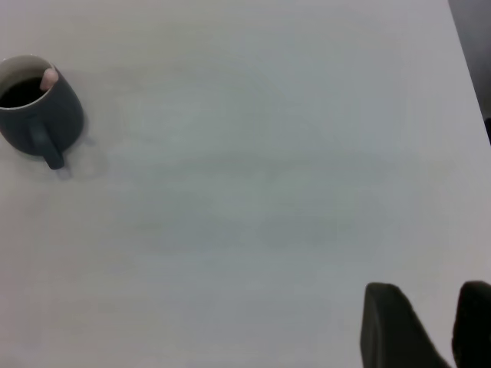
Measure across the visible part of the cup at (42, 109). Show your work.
Actual span: about 11.1 cm
Opposite edges: (42, 58), (42, 156)
Apparent span = 156 - 58 = 98 px
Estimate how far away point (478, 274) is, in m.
0.484
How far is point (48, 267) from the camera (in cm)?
48.2
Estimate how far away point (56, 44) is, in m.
0.637
